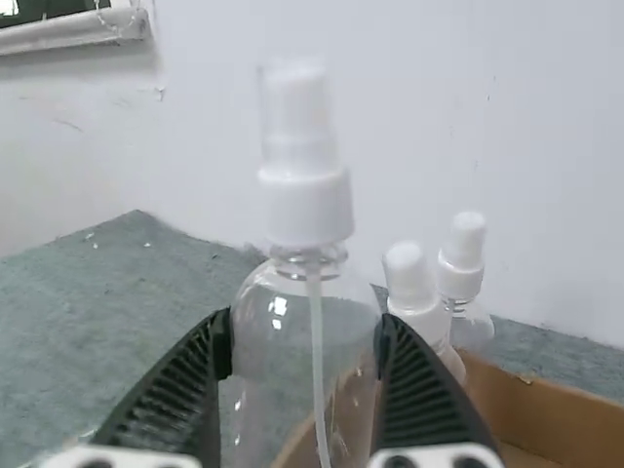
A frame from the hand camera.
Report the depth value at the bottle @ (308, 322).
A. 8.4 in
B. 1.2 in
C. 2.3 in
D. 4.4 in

D. 4.4 in

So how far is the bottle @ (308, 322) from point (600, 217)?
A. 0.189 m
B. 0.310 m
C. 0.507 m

B. 0.310 m

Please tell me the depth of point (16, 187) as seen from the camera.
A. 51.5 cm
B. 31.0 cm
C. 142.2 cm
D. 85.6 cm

D. 85.6 cm

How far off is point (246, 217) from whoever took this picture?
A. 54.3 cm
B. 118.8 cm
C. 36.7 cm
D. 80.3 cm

A. 54.3 cm

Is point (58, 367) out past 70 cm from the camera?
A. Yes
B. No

B. No

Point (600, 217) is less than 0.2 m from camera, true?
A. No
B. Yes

A. No

